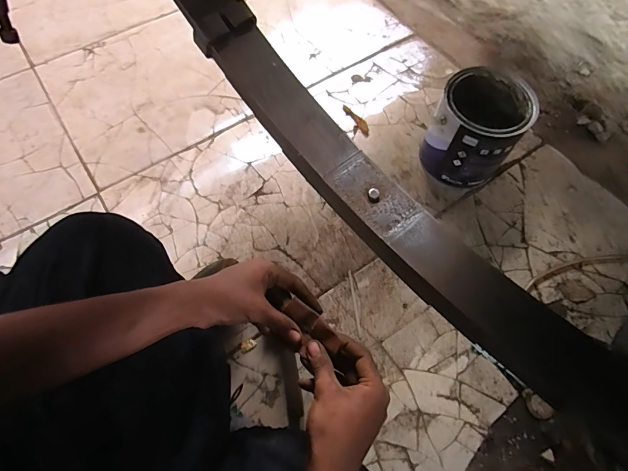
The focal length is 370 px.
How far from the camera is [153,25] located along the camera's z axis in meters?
0.875

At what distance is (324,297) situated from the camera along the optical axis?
61.5cm

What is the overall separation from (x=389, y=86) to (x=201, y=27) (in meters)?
0.490

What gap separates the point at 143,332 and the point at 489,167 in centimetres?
57.9

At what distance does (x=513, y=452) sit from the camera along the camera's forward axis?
52.3cm

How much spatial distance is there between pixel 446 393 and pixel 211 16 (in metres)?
0.597

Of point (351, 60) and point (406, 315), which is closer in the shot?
point (406, 315)

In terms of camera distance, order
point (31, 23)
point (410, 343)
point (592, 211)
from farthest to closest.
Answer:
point (31, 23) → point (592, 211) → point (410, 343)

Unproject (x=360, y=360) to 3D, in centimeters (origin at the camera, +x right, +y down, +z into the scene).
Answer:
(5.0, 13.4, 39.4)

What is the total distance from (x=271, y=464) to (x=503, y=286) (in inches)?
12.14

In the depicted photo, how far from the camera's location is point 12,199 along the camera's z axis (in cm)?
66.8

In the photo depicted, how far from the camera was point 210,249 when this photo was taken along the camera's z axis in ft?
2.147

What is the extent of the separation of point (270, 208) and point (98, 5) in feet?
2.341

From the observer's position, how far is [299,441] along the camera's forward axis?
1.355ft

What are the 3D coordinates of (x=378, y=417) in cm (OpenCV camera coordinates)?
(6.5, 18.4, 37.1)

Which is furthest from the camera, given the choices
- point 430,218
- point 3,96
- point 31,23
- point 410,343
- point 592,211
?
point 31,23

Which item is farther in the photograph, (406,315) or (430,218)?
(406,315)

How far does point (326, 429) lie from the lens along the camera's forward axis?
0.338 m

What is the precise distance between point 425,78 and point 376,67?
0.367 feet

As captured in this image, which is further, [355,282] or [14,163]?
[14,163]

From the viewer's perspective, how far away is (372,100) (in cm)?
79.4

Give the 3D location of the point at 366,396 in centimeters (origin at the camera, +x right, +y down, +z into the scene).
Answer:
(5.2, 16.0, 36.5)

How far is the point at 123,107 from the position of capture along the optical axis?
2.522 ft
